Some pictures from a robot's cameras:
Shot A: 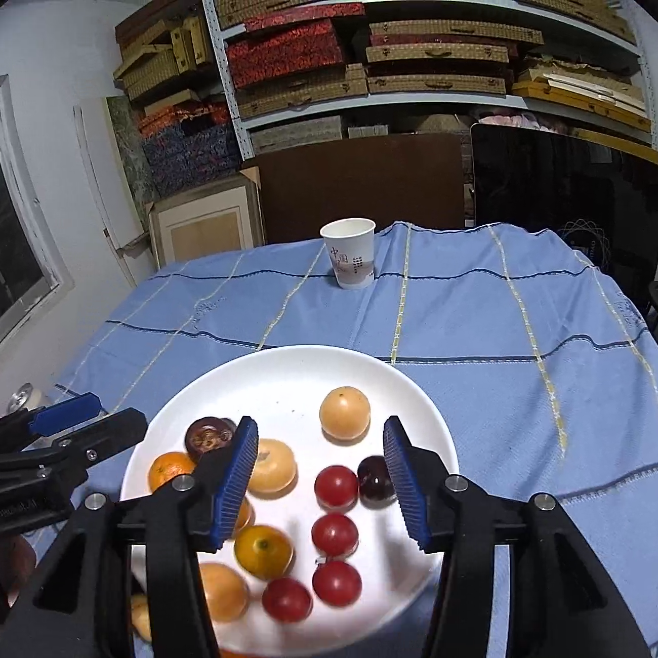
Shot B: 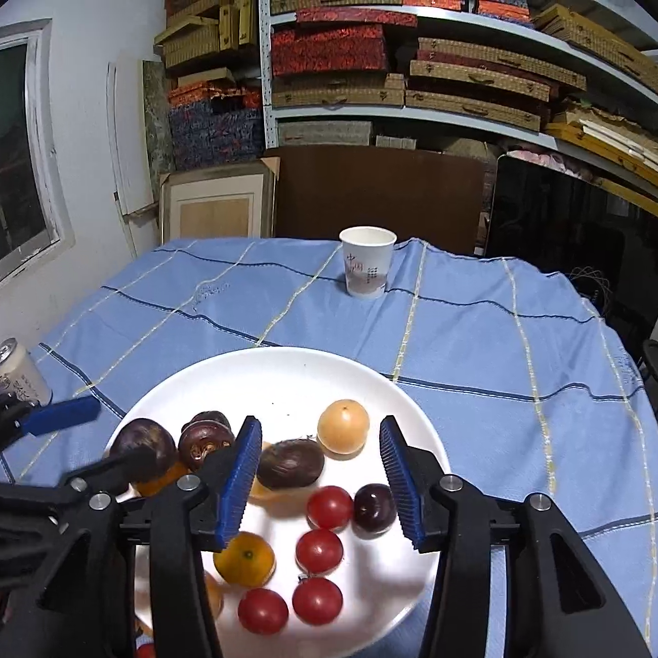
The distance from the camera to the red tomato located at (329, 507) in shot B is 6.6 inches.
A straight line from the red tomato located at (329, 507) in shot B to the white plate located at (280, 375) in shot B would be 5.4 inches long.
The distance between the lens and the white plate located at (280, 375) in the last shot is 10.9 inches.
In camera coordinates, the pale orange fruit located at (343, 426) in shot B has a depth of 8.4 inches.
